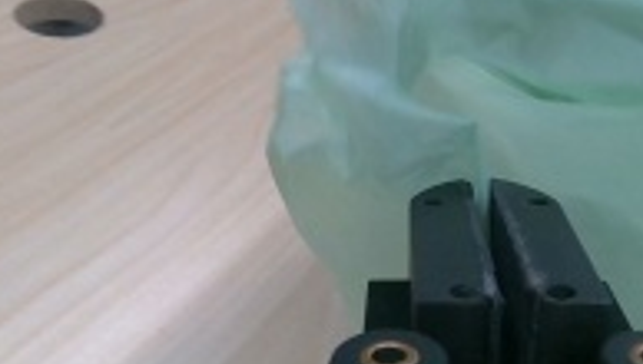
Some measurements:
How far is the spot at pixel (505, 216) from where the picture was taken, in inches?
About 3.9 inches from the camera.
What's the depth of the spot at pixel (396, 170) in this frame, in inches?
Approximately 5.5 inches.
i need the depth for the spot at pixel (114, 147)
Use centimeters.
I'd say 38.0 centimeters.
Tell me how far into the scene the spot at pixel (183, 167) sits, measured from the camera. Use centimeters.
Depth: 37.8 centimeters.
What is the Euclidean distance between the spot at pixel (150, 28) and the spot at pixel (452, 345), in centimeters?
It's about 42.4 centimeters.
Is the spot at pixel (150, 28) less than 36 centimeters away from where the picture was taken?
No.
